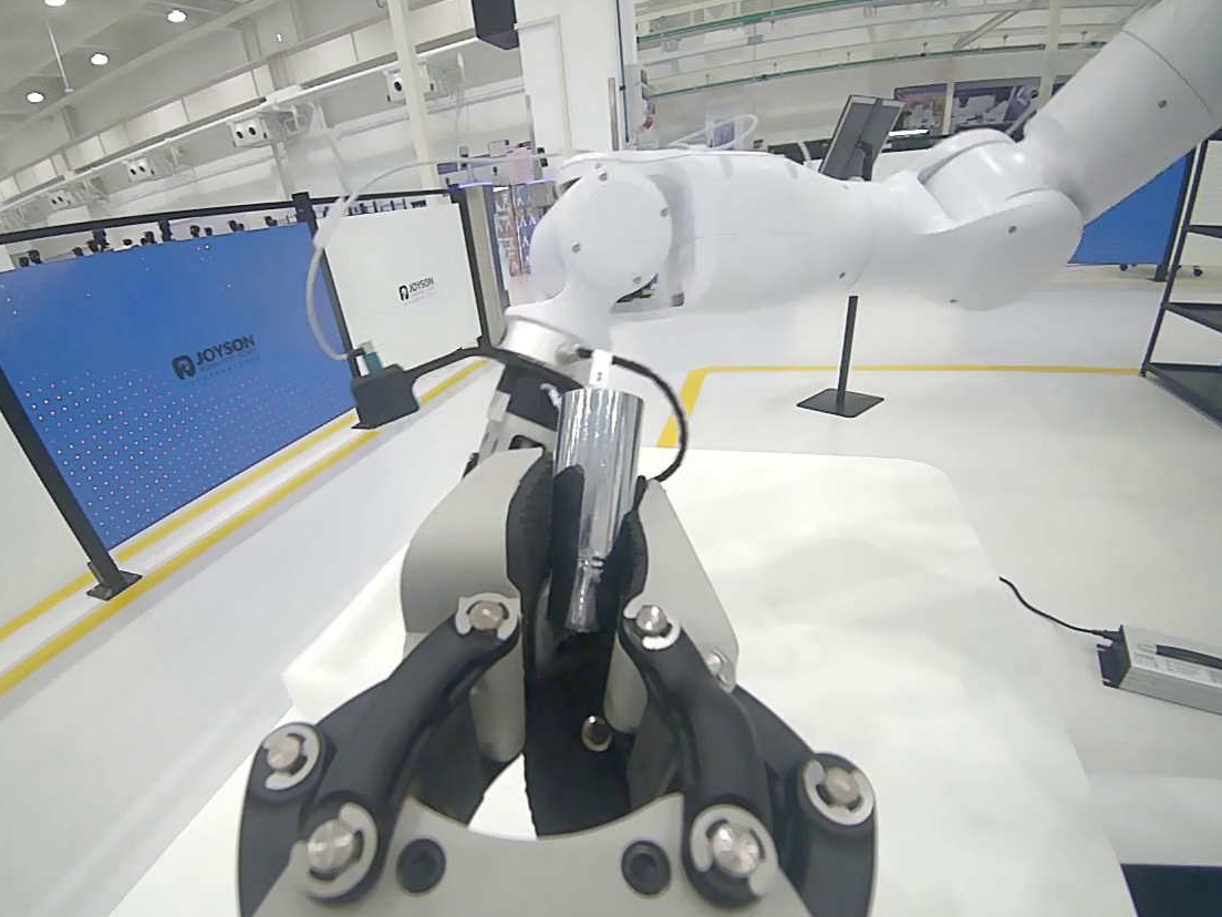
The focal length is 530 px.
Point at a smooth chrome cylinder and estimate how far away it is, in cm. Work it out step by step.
Position in the image: (598, 434)
Edges: (581, 630), (602, 387)
Apparent span = sqrt((602 - 581)**2 + (630 - 387)**2) = 244 px
Physical span ~ 5.3 cm
Depth = focal length * physical span / apparent span = 530 * 5.3 / 244 = 11.5 cm
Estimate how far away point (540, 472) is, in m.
0.115
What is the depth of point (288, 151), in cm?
547.0
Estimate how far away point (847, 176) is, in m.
2.024
